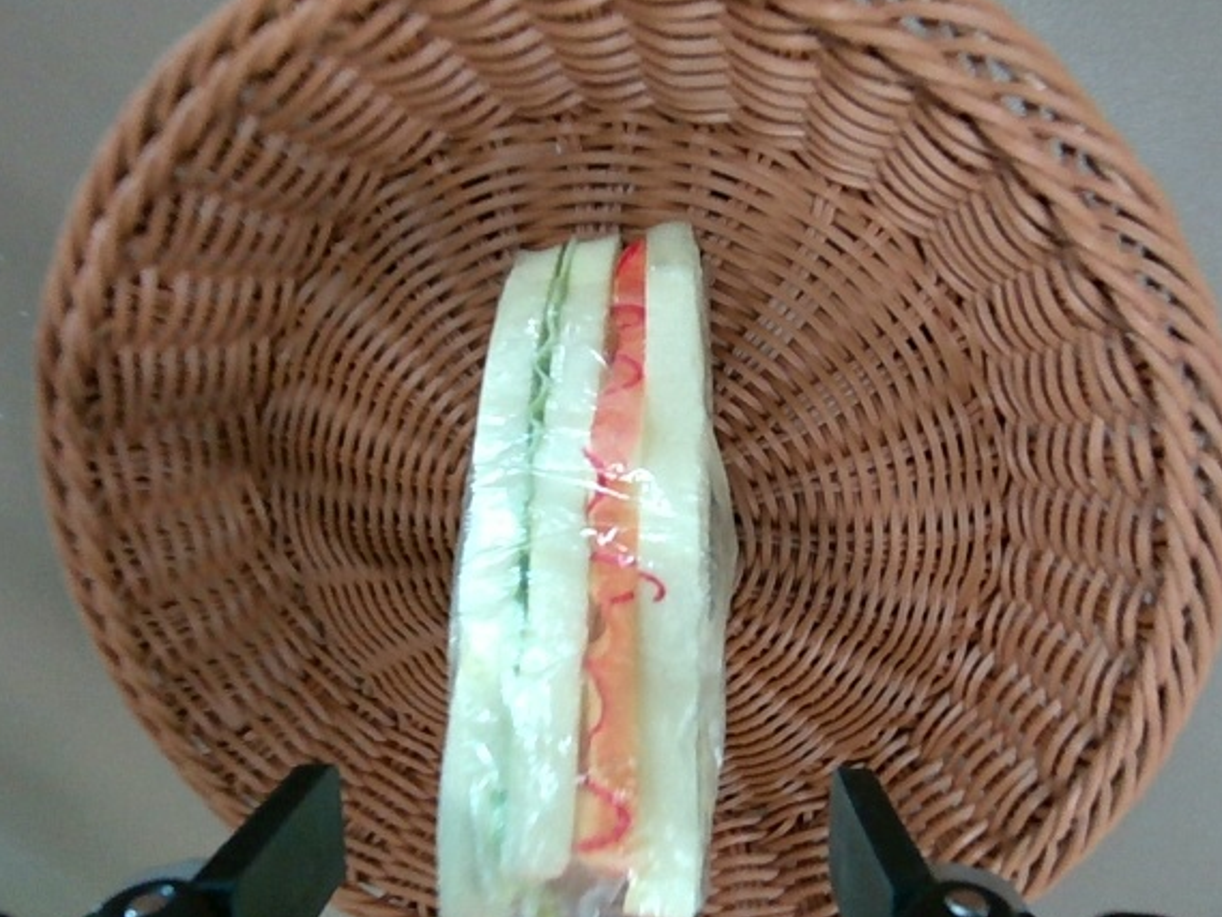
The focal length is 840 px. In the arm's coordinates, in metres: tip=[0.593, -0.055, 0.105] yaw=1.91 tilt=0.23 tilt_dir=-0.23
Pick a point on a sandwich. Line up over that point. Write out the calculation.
Sandwich: at (585, 673)
Where the gripper would land: (592, 778)
Offset right in the picture ≈ 0.000 m
Offset up in the picture ≈ 0.024 m
Picture right, in the arm's axes = (cos(yaw), sin(yaw)) = (cos(1.91), sin(1.91)) = (-0.333, 0.943)
Picture up, in the arm's axes = (-sin(yaw), cos(yaw)) = (-0.943, -0.333)
Move = offset right × picture right + offset up × picture up = 0.000 × (-0.333, 0.943) + 0.024 × (-0.943, -0.333) = (-0.023, -0.008) m
Goal = tip + move = (0.593, -0.055) + (-0.023, -0.008) = (0.570, -0.063) m
Distance to move = √((-0.023)² + (-0.008)²) = 0.024 m
Already lined up (within 0.02 m)? 0.024 ≥ 0.02, so no
